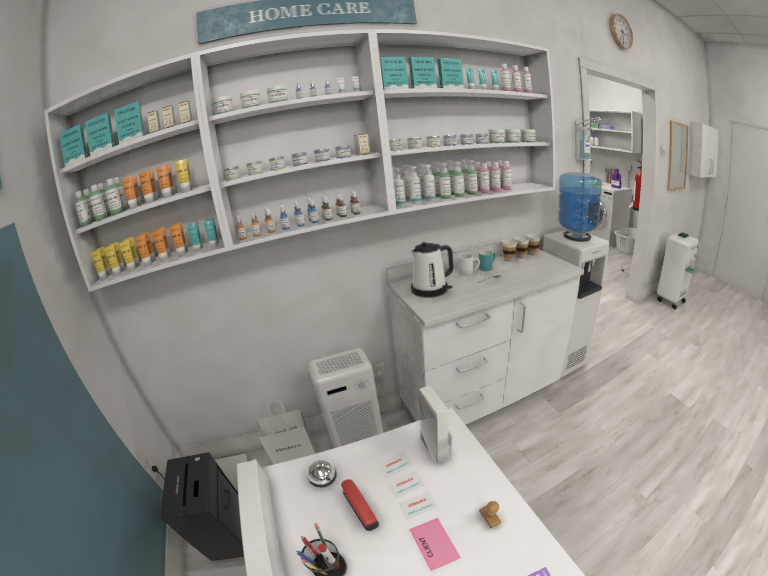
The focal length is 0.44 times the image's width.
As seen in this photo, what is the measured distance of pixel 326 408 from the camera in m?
1.620

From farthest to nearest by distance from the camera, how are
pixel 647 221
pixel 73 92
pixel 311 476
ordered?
pixel 647 221 > pixel 73 92 > pixel 311 476

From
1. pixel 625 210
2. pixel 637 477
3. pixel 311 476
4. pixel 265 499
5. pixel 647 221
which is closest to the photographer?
pixel 265 499

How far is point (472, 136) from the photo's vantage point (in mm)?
1464

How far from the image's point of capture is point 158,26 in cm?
91.7

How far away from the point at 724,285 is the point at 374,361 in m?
4.489

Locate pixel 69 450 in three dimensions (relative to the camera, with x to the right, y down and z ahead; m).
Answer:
(-1.146, 0.592, 0.758)

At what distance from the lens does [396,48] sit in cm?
130.6

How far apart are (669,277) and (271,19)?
3.793 meters

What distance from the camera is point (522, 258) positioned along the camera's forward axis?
187.0 cm

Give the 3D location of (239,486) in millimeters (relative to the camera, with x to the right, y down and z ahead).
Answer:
(-370, 508, 715)

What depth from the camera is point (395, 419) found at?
2.050m

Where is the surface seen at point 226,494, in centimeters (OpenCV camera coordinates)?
(-74.9, 98.2, 129.3)

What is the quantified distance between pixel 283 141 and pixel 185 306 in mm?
894

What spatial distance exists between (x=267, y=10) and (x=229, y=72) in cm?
32.8

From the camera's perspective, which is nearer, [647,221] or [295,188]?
[295,188]

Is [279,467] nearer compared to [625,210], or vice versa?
[279,467]

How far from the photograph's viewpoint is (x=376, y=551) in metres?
0.632

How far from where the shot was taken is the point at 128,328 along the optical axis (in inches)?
53.72

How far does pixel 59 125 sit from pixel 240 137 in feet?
2.793

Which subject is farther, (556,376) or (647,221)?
(647,221)

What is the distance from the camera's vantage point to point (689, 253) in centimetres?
232.5

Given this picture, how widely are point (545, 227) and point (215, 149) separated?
1922 millimetres
